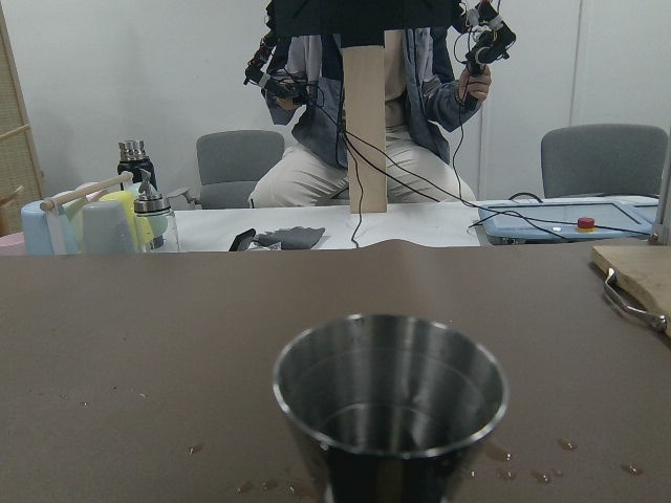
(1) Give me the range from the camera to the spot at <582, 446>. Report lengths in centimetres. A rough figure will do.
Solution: 28
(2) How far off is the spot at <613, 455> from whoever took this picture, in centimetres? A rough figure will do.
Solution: 27
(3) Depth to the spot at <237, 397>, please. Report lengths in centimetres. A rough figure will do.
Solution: 35
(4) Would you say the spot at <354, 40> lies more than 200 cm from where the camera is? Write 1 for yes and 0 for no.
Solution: 0
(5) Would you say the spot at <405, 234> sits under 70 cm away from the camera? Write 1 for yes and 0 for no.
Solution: 0
